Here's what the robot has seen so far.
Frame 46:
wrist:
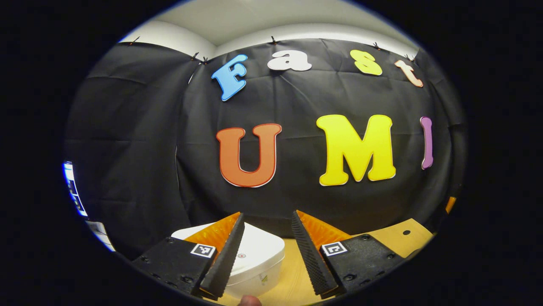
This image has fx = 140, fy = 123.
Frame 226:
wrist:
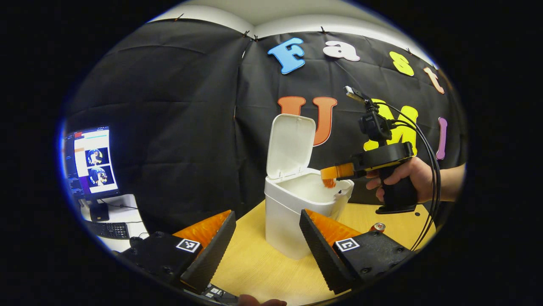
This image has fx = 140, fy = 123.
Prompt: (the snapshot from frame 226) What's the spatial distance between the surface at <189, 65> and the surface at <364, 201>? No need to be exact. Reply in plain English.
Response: Going straight from the surface at <189, 65> to the surface at <364, 201> covers 1295 millimetres.

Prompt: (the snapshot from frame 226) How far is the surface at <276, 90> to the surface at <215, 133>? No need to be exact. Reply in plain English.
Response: The surface at <215, 133> lies at a distance from the surface at <276, 90> of about 450 millimetres.

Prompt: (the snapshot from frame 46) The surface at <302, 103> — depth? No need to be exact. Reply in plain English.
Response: Looking through the camera, the surface at <302, 103> is about 521 millimetres away.

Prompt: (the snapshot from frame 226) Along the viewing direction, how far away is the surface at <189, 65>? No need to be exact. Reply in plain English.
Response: Along the camera's viewing axis, the surface at <189, 65> is 479 millimetres out.

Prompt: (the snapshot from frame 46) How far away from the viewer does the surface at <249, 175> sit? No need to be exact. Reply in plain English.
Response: The estimated depth of the surface at <249, 175> from the camera is 557 millimetres.

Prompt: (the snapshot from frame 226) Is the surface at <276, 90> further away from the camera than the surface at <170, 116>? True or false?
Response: True

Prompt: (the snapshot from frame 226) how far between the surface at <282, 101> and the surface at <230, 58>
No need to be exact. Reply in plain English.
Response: The vector from the surface at <282, 101> to the surface at <230, 58> has a length of 491 millimetres.

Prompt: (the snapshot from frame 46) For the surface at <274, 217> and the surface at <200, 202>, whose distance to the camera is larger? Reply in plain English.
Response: In terms of distance to the camera, between the surface at <274, 217> and the surface at <200, 202> the larger belongs to the surface at <200, 202>.

